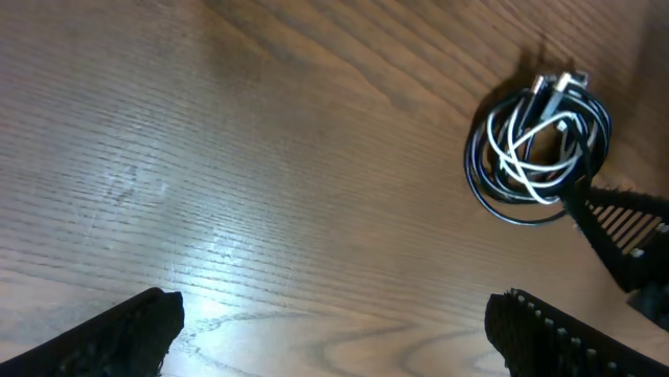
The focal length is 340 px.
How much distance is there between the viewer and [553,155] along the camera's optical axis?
29.9cm

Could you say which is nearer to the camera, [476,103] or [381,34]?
[381,34]

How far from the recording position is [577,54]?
0.269 m

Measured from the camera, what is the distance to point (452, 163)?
0.891ft

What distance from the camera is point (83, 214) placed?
0.203 m

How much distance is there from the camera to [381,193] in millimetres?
262

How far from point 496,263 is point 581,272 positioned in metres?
0.135

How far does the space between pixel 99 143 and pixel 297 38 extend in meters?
0.129

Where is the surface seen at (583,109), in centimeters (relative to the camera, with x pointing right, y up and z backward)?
(18.8, 6.0, -25.5)

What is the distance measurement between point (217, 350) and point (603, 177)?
39.1 centimetres

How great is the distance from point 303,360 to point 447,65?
10.68 inches

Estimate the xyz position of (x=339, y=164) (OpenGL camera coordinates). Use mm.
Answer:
(2, 17, -242)

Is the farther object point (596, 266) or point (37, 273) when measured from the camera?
point (596, 266)

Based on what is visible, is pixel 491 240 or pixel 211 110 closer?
pixel 211 110

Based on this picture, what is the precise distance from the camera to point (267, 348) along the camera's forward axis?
285 millimetres

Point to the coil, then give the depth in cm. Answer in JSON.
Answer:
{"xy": [520, 167], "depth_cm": 26.4}

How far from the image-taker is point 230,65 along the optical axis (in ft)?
0.648

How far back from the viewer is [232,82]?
0.201 m
